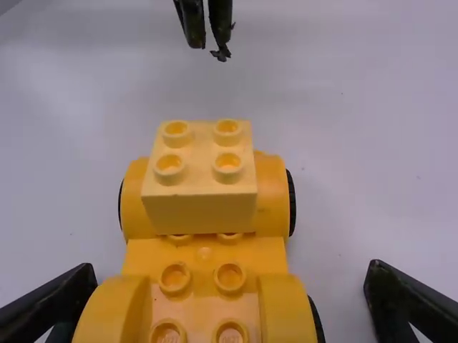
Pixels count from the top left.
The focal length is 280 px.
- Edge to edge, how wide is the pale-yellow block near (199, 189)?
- 3.2 centimeters, roughly.
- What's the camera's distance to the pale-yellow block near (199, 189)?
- 8.0 centimeters from the camera.
